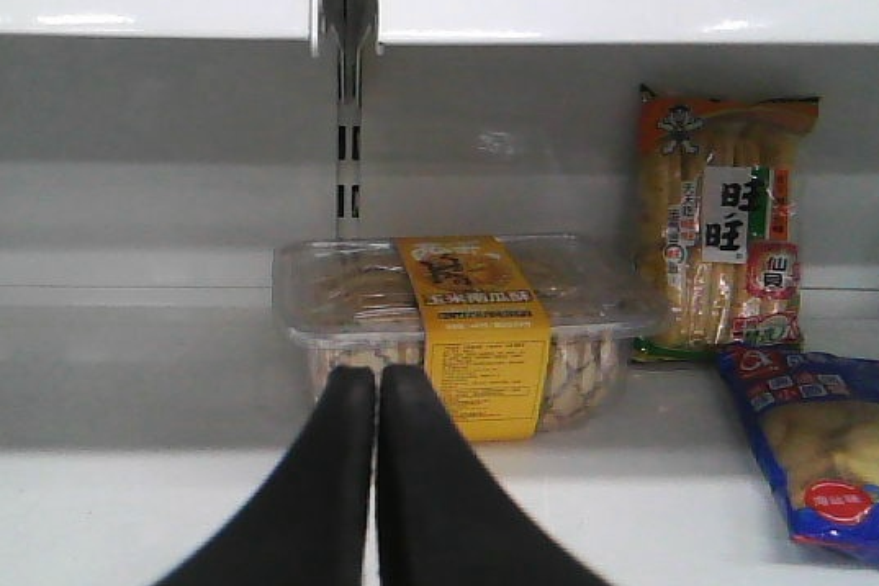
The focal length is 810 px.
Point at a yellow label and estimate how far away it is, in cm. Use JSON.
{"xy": [486, 326], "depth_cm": 46.0}
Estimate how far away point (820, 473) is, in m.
0.428
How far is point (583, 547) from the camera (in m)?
0.423
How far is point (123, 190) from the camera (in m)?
0.655
